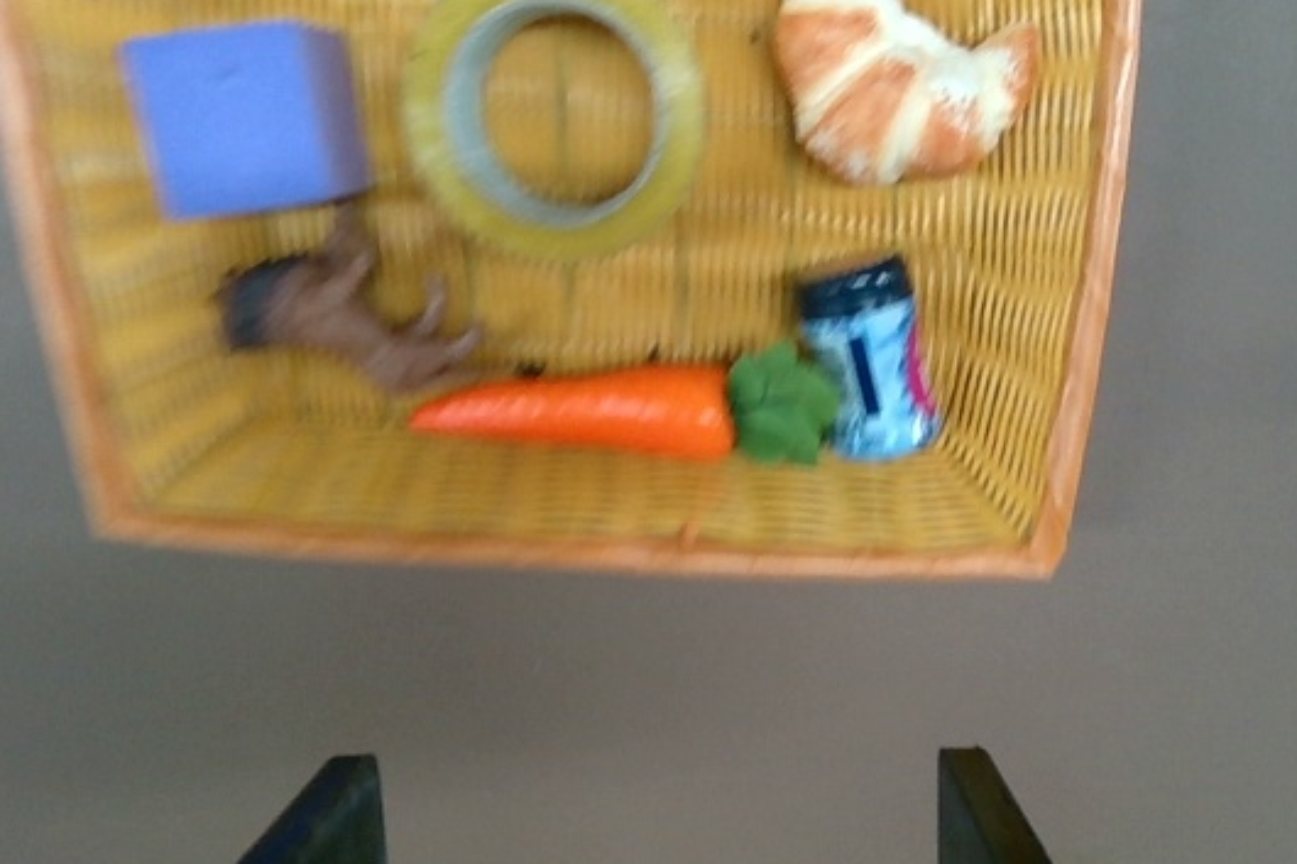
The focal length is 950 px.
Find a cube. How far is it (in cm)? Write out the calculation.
Location: (248, 121)
Endpoints: (142, 135), (354, 98)
Size in the image = √((354 - 142)² + (135 - 98)²) = 215 px
Physical size ≈ 7.6 cm
Distance from the camera = focal length × physical size / size in the image = 950 × 7.6 / 215 = 33.6 cm
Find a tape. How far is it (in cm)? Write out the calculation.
Location: (493, 1)
Endpoints: (405, 104), (703, 104)
Size in the image = 703 - 405 = 298 px
Physical size ≈ 11.0 cm
Distance from the camera = focal length × physical size / size in the image = 950 × 11.0 / 298 = 35.1 cm
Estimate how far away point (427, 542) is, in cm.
38.2
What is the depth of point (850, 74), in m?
0.347
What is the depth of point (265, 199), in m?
0.341
